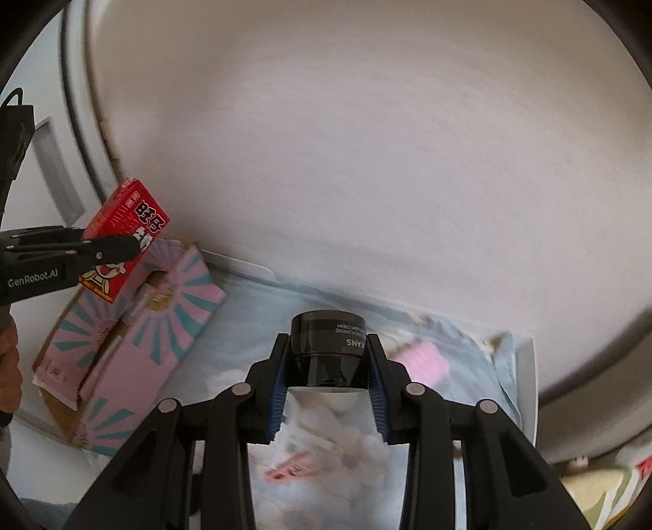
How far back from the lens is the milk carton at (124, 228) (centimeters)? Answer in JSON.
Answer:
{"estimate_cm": 13.6}
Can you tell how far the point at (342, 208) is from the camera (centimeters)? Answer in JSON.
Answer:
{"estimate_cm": 24.4}
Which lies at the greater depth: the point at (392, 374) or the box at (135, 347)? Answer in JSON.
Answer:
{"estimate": "box at (135, 347)"}
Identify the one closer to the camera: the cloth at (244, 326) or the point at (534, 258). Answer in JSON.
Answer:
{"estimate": "point at (534, 258)"}
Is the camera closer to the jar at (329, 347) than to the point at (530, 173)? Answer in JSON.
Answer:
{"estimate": true}
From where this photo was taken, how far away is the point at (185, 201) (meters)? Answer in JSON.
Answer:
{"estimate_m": 0.324}
